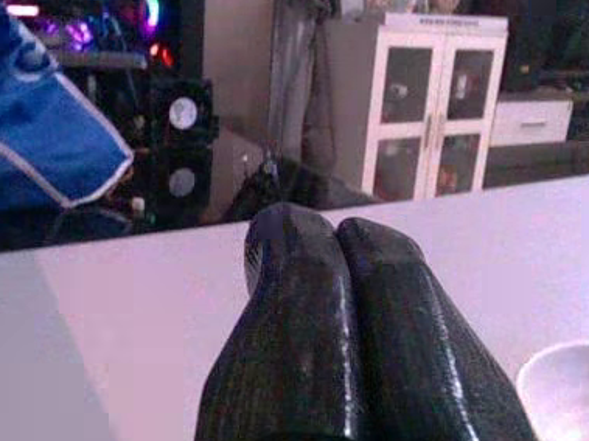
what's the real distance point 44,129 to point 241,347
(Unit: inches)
roughly 28 inches

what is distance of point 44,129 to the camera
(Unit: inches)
roughly 28 inches

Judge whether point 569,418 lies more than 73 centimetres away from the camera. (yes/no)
no

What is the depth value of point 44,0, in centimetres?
roughly 113 centimetres

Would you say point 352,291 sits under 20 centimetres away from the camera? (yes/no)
yes

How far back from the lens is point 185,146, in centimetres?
roughly 101 centimetres

